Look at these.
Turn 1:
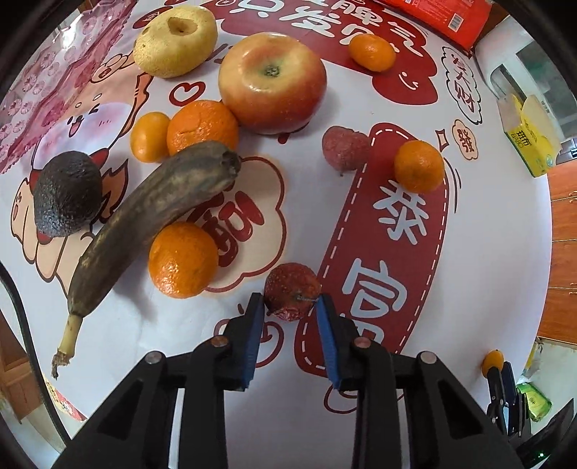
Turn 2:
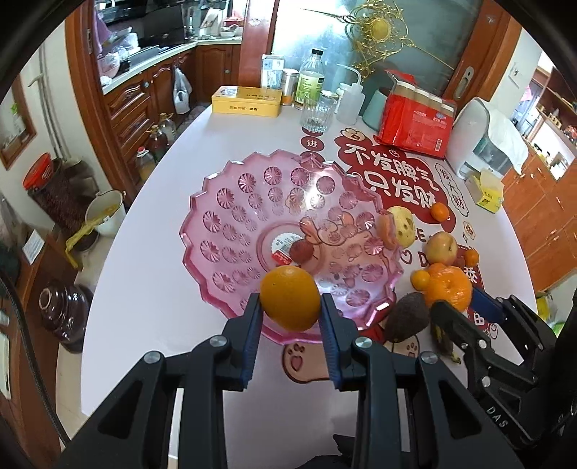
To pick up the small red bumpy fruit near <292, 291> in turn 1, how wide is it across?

Side to side, the width of the small red bumpy fruit near <292, 291> in turn 1 is about 2.9 cm.

